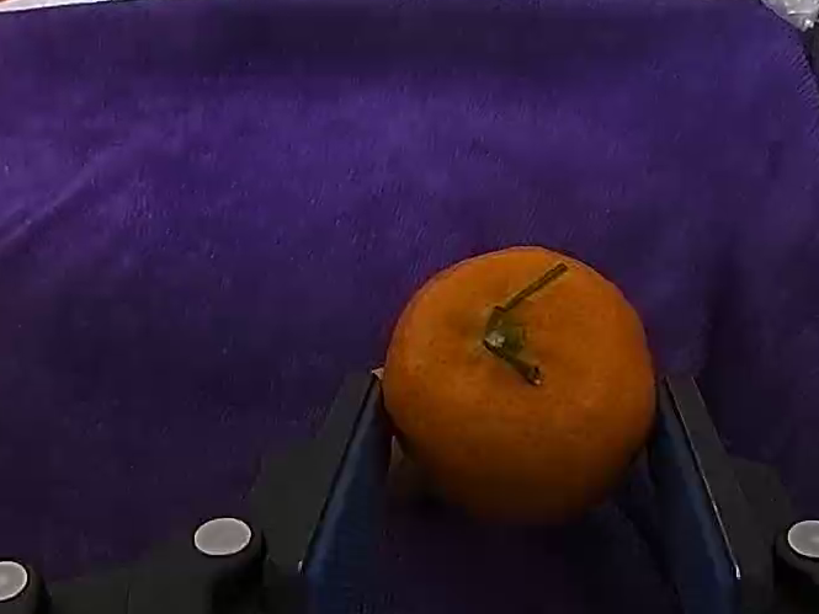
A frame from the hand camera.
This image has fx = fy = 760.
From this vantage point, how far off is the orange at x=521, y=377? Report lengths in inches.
Close to 4 inches.

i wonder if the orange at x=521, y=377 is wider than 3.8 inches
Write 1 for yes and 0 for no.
0

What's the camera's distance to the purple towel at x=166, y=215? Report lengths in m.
Around 0.21 metres.

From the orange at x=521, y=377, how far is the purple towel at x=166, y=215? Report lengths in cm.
Around 15 centimetres, point to point.

